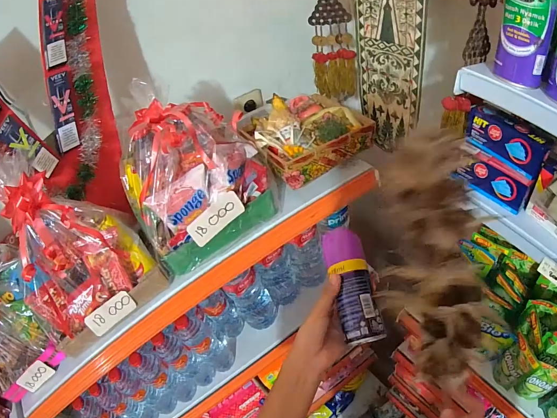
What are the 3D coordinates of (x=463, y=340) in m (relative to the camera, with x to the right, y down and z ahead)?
(0.167, 0.119, 0.248)

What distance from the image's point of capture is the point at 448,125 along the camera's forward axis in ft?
1.471

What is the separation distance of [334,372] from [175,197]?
3.283ft

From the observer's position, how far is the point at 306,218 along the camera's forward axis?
59.7 cm

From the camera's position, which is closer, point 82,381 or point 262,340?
point 82,381

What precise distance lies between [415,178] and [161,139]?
340mm

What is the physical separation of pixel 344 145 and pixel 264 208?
179 millimetres

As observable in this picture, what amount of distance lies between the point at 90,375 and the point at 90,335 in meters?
0.083

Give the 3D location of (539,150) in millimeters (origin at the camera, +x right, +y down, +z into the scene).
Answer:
(346, -97, 342)

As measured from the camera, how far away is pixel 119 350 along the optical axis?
1.593 feet

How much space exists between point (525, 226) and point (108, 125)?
0.734 metres

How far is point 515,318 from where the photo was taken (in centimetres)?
49.1

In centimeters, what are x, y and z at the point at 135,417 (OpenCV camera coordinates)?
(-40.5, 49.2, 65.9)

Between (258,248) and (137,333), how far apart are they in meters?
0.266

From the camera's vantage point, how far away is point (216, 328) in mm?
787

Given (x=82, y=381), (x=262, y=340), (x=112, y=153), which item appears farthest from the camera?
(x=262, y=340)

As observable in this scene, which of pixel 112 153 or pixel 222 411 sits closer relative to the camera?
pixel 112 153

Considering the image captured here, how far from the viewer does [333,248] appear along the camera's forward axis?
423 millimetres

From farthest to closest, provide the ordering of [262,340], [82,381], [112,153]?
[262,340], [112,153], [82,381]

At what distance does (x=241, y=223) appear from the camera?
1.772ft

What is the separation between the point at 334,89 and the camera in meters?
0.720

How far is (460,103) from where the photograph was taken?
420 mm
